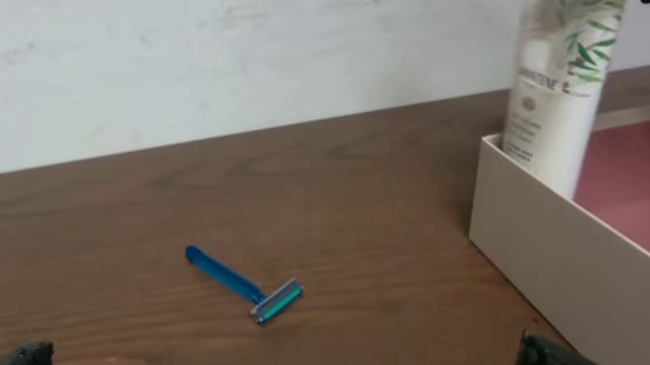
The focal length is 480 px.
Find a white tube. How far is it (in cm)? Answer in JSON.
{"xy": [571, 21], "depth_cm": 26.7}
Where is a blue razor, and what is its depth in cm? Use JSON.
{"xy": [273, 303], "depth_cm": 33.7}
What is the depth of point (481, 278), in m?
0.351
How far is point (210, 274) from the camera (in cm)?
38.5
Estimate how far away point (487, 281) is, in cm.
34.9
